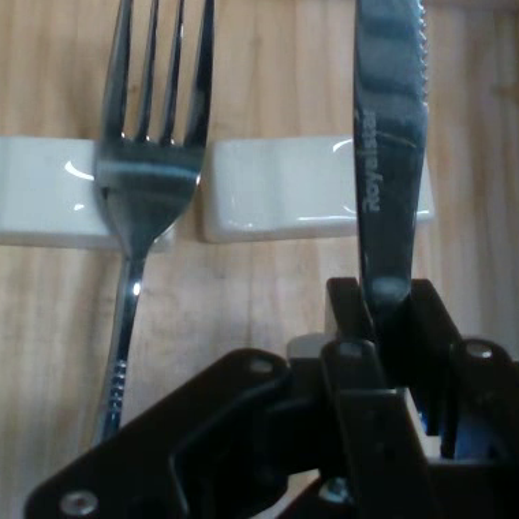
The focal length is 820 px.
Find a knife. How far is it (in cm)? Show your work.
Position in the image: (389, 126)
Endpoints: (354, 96), (425, 96)
Size in the image = 425 − 354 = 71 px
Physical size ≈ 1.4 cm
Distance from the camera = focal length × physical size ÷ size in the image = 820 × 1.4 ÷ 71 = 16.2 cm
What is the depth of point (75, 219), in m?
0.25
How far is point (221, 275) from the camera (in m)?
0.27
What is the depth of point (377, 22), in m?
0.16
